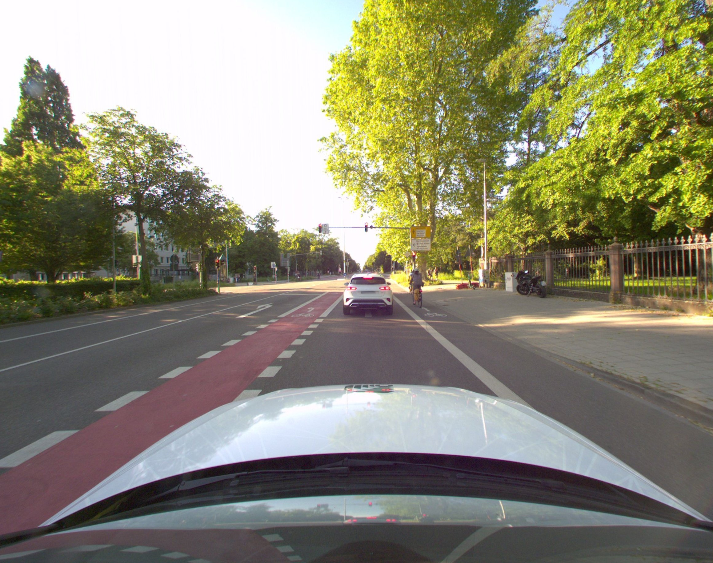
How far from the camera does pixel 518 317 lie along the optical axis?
9.01 meters

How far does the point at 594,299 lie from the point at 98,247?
29678 millimetres

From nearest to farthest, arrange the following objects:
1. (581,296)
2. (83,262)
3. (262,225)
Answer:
(581,296) < (83,262) < (262,225)

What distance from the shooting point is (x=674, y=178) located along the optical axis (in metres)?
7.81

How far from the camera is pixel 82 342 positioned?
7.45 m

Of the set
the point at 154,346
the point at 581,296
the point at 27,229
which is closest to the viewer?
the point at 154,346

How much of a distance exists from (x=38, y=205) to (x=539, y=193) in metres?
28.4

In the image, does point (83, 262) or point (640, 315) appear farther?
point (83, 262)

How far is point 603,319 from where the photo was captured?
773 centimetres

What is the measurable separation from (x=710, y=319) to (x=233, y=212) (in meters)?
29.8

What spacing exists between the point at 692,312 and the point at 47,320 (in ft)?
70.6

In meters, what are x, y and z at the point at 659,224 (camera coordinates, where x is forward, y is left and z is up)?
(8.14, -8.57, 1.60)

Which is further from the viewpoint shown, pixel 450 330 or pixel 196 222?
pixel 196 222

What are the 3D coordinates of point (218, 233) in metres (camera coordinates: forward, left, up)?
(22.67, 10.40, 3.62)

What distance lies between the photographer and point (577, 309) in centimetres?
923

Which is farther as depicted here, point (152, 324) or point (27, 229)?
point (27, 229)

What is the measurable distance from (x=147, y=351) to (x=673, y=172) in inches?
546

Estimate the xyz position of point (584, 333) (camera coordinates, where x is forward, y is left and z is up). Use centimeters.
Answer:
(663, -516, -115)

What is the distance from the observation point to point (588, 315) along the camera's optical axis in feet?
27.6

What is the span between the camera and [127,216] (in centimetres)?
1982

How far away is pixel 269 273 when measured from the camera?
232 ft

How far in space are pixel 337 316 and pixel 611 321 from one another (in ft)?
25.3

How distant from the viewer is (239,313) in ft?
38.6
